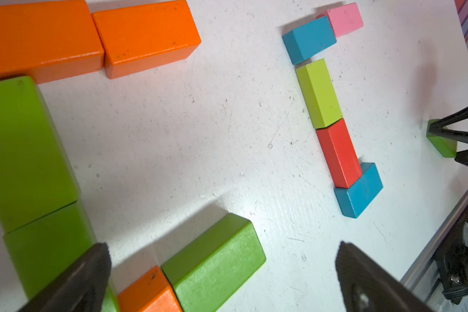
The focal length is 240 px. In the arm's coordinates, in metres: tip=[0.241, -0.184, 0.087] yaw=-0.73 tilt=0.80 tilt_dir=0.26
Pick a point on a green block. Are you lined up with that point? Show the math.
Green block: pixel (209, 270)
Spot straight below the gripper: (168, 222)
Gap right in the image ≈ 0.017 m
Gap up in the image ≈ -0.022 m
Image right, in the arm's axes = (cos(yaw), sin(yaw)) = (cos(-0.73), sin(-0.73)) = (0.745, -0.667)
Image up, in the arm's axes = (-sin(yaw), cos(yaw)) = (0.667, 0.745)
Move = gap right × image right + gap up × image up = 0.017 × (0.745, -0.667) + (-0.022) × (0.667, 0.745) = (-0.002, -0.028) m
Target = tip + move = (0.241, -0.184) + (-0.002, -0.028) = (0.239, -0.212) m
Length of the move = √((-0.002)² + (-0.028)²) = 0.028 m
Lined up (within 0.02 m)? 0.028 ≥ 0.02, so no
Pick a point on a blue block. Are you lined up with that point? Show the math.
Blue block: pixel (309, 38)
Spot straight below the gripper: (168, 222)
Gap right in the image ≈ 0.129 m
Gap up in the image ≈ 0.147 m
Image right, in the arm's axes = (cos(yaw), sin(yaw)) = (cos(-0.73), sin(-0.73)) = (0.745, -0.667)
Image up, in the arm's axes = (-sin(yaw), cos(yaw)) = (0.667, 0.745)
Move = gap right × image right + gap up × image up = 0.129 × (0.745, -0.667) + 0.147 × (0.667, 0.745) = (0.194, 0.023) m
Target = tip + move = (0.241, -0.184) + (0.194, 0.023) = (0.435, -0.161) m
Length of the move = √(0.194² + 0.023²) = 0.195 m
Lined up (within 0.02 m)? 0.195 ≥ 0.02, so no
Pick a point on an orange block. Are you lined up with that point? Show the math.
Orange block: pixel (38, 40)
Spot straight below the gripper: (168, 222)
Gap right in the image ≈ -0.074 m
Gap up in the image ≈ 0.089 m
Image right, in the arm's axes = (cos(yaw), sin(yaw)) = (cos(-0.73), sin(-0.73)) = (0.745, -0.667)
Image up, in the arm's axes = (-sin(yaw), cos(yaw)) = (0.667, 0.745)
Move = gap right × image right + gap up × image up = -0.074 × (0.745, -0.667) + 0.089 × (0.667, 0.745) = (0.004, 0.116) m
Target = tip + move = (0.241, -0.184) + (0.004, 0.116) = (0.245, -0.068) m
Length of the move = √(0.004² + 0.116²) = 0.116 m
Lined up (within 0.02 m)? 0.116 ≥ 0.02, so no
